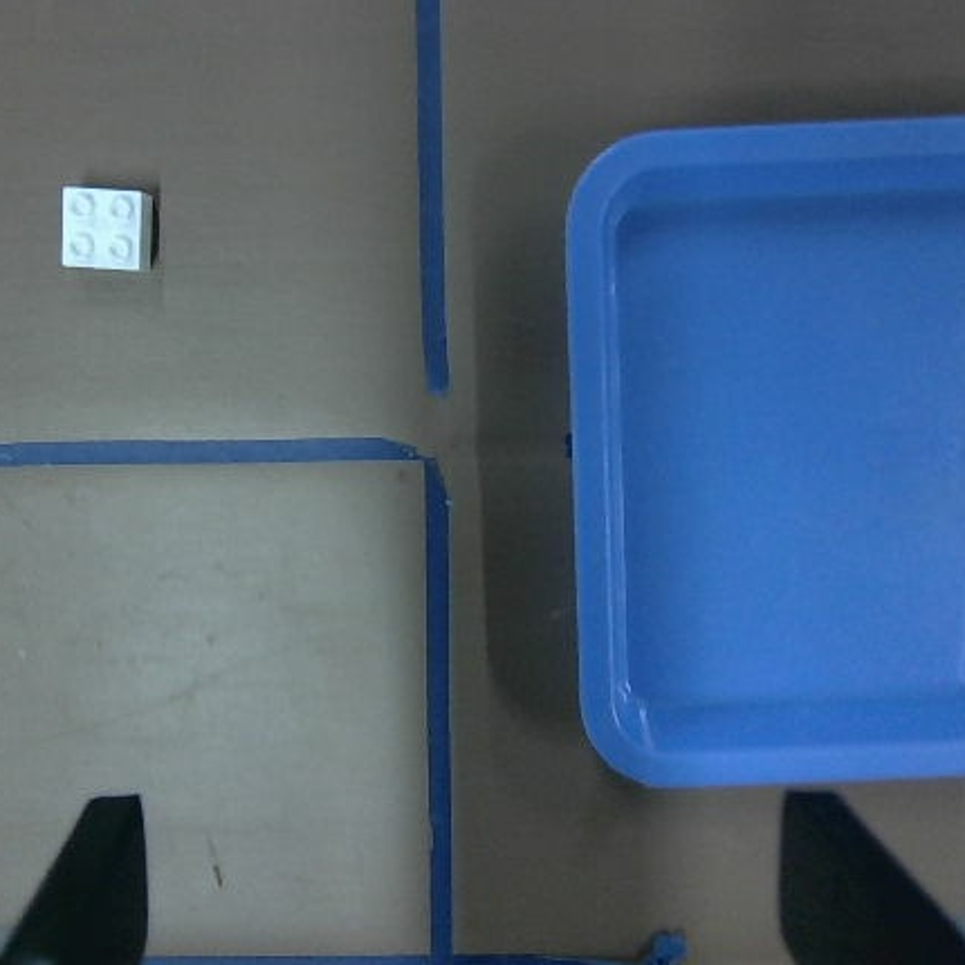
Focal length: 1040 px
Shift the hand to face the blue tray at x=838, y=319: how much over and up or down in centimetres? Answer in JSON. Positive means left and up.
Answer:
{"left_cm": -17.6, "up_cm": 7.2}
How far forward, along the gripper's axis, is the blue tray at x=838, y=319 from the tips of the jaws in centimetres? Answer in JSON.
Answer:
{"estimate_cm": 29.1}
